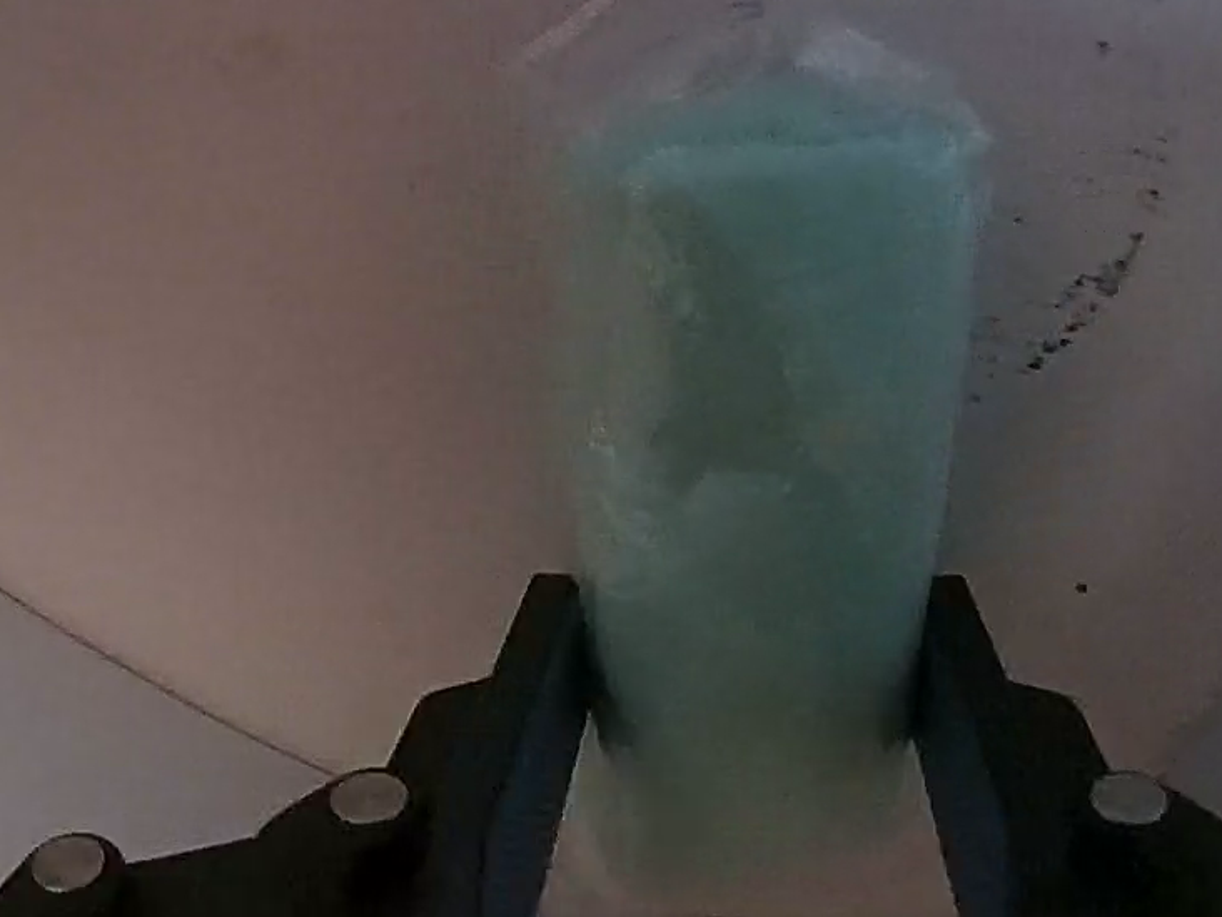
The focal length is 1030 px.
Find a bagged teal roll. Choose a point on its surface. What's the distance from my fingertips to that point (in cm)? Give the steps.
Where the fingertips would meet: at (751, 603), depth ≈ 12.9 cm
Bagged teal roll: at (770, 238), depth ≈ 8.4 cm
Ahead = object depth − fingertip depth = 8.4 − 12.9 = -4.5 cm
Right of the fingertips ≈ 0.1 cm
Down from the fingertips ≈ -4.3 cm
Total distance = √(ahead² + right² + down²) = √((-4.5)² + 0.1² + (-4.3)²) = 6.2 cm
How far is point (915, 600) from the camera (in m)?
0.10
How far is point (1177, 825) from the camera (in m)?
0.07
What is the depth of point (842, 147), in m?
0.08
